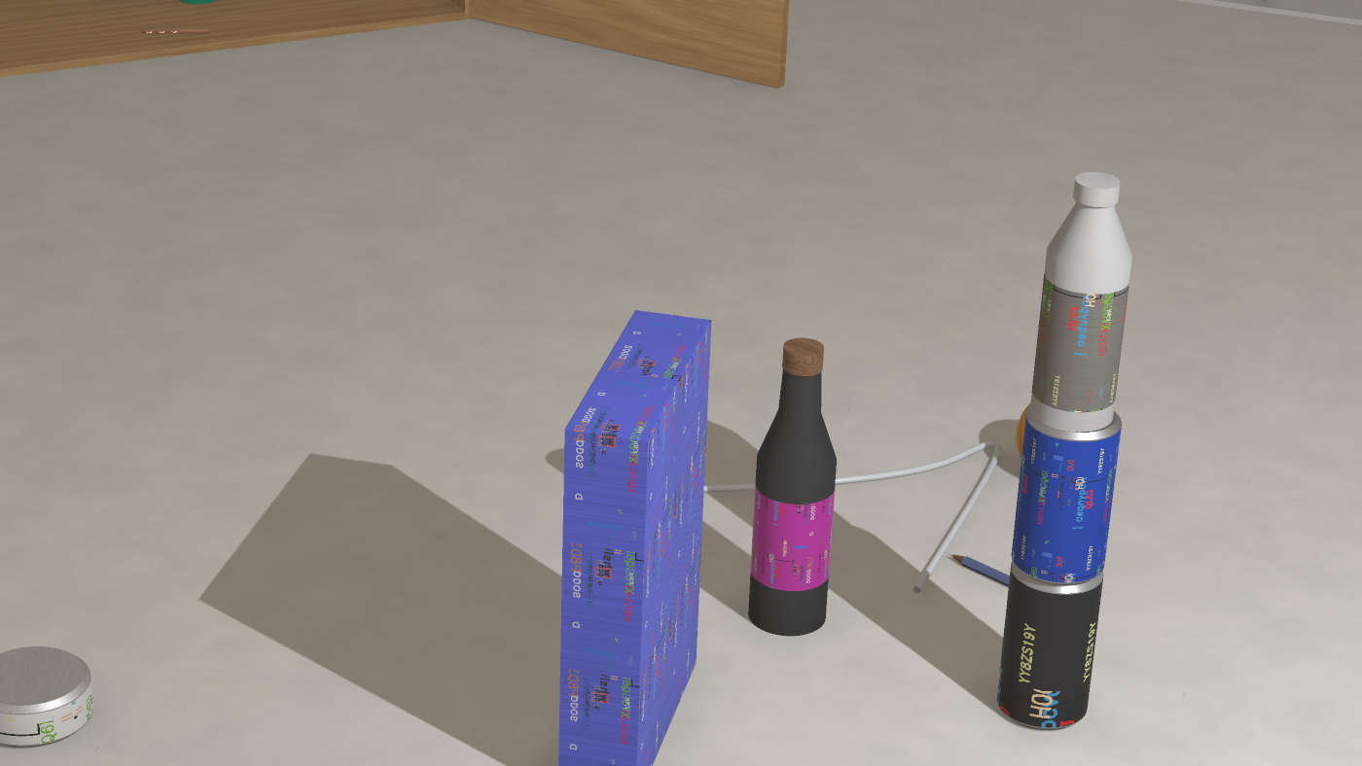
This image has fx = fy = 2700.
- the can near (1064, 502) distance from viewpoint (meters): 1.87
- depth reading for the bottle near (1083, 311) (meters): 1.81
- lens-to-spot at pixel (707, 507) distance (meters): 2.24
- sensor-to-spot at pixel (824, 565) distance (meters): 2.05
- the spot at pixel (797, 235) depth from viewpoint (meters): 2.75
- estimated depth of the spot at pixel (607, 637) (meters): 1.80
